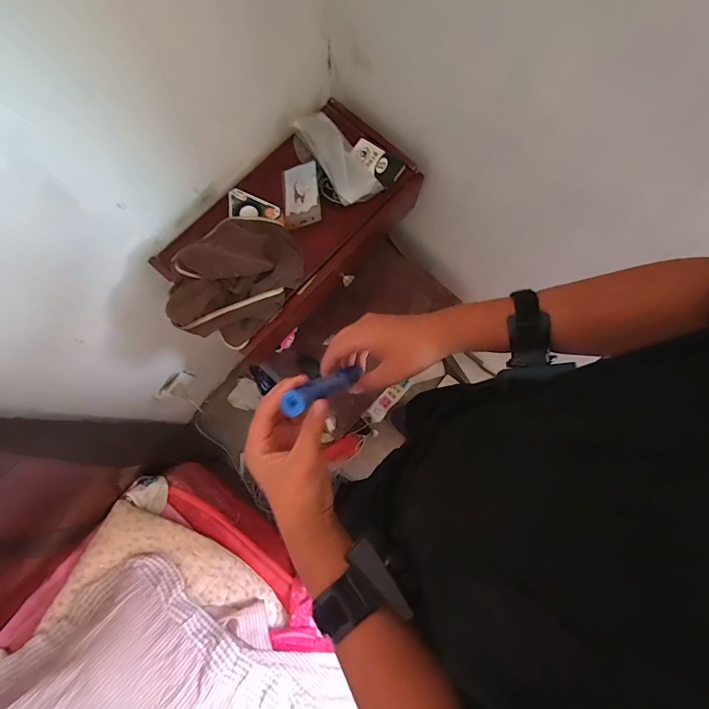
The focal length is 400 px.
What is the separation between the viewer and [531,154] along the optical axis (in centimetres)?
60.1

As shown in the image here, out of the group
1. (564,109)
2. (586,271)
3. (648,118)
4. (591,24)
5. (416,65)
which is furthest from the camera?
(586,271)

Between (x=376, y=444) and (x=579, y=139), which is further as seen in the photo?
(x=376, y=444)

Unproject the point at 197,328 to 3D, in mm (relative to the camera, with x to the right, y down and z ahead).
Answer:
(-243, -41, 622)

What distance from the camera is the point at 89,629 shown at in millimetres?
704

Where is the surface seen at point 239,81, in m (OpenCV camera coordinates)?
(-0.214, -0.508, 0.751)

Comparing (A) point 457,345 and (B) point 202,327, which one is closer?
(A) point 457,345

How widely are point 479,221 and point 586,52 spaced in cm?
36.1

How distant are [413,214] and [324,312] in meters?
0.301

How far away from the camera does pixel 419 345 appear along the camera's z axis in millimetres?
419

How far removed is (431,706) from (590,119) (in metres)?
0.627

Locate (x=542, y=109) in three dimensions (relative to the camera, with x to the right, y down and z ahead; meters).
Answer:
(0.246, -0.321, 0.527)

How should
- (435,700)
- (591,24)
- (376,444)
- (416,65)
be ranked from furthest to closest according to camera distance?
(376,444) > (416,65) > (591,24) > (435,700)

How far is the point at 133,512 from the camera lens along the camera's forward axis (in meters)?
0.780

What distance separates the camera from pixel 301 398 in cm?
35.3

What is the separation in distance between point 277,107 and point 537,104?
19.48 inches

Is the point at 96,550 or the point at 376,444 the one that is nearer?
the point at 96,550

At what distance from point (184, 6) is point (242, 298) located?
50.2 cm

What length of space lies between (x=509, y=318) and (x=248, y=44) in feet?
2.239

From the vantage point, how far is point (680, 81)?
1.304 feet

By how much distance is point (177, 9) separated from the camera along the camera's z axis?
25.98 inches

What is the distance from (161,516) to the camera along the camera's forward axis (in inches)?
31.60

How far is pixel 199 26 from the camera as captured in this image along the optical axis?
68.0cm
